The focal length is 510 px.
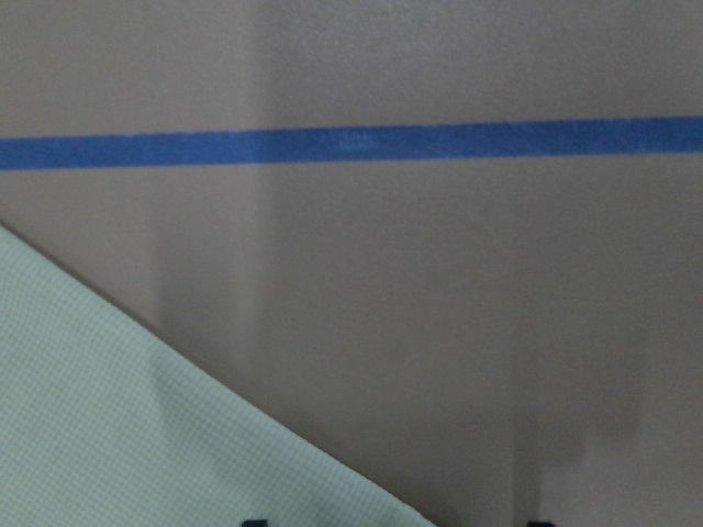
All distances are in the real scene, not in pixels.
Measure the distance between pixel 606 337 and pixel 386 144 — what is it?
87 millimetres

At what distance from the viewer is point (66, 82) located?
157 millimetres

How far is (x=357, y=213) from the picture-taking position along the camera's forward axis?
0.153m

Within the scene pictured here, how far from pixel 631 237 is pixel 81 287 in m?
0.168

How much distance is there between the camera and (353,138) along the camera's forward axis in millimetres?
151

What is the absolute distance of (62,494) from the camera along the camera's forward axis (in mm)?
167

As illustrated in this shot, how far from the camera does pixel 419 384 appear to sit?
15.6cm

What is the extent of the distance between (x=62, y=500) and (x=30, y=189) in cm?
10.2

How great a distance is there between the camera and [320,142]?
0.152m

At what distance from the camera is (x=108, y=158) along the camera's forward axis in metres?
0.157

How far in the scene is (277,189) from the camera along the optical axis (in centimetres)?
15.4

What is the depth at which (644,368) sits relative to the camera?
0.491 ft

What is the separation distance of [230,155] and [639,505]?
0.163 metres

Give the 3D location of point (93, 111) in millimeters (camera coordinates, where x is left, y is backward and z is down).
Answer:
(80, -157, -46)

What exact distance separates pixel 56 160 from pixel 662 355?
193mm

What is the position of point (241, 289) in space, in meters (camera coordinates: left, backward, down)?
(0.035, -0.157, 0.009)

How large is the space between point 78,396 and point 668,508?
0.187 meters

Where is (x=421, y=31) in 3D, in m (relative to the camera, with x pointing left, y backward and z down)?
(-0.020, -0.147, -0.067)
